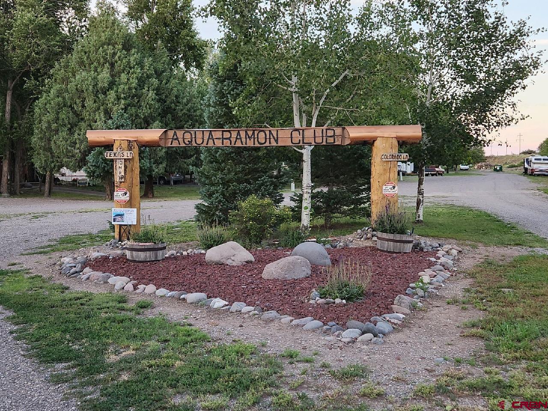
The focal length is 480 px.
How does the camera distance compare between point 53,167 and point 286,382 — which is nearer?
point 286,382

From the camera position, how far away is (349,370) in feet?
14.2

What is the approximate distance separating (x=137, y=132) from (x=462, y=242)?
328 inches

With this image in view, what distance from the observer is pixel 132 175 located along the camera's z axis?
436 inches

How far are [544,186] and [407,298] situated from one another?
3277cm

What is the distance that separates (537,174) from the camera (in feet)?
159

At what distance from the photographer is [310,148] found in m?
12.5

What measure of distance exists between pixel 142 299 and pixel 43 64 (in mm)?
27945

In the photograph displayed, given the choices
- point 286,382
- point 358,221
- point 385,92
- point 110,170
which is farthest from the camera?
point 110,170

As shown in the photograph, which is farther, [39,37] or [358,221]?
[39,37]

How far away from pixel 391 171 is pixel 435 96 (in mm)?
4220

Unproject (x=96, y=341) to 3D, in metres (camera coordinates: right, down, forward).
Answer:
(-1.91, 1.47, 5.14)

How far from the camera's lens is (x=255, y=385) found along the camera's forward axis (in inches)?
159

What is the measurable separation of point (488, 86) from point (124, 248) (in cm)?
1020

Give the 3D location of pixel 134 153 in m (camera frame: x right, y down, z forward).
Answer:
(-3.23, -1.20, 11.04)

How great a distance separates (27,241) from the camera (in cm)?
1268

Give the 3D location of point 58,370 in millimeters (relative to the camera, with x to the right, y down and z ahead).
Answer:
(-2009, 1542, 4441)

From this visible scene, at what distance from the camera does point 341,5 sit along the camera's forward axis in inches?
466

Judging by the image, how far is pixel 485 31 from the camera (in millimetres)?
12828

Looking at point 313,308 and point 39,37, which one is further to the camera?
point 39,37

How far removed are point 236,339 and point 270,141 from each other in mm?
6504

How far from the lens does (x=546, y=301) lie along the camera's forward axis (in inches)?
251

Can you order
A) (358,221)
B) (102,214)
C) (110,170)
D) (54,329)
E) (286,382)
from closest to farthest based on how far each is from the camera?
(286,382) < (54,329) < (358,221) < (102,214) < (110,170)
